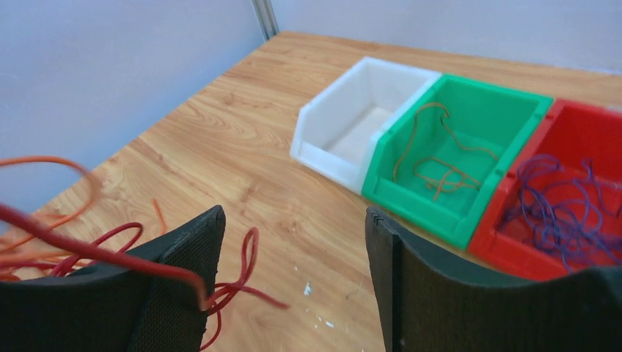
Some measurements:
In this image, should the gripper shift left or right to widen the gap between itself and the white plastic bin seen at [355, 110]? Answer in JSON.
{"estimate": "left"}

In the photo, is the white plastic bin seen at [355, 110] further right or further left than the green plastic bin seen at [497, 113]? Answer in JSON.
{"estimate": "left"}

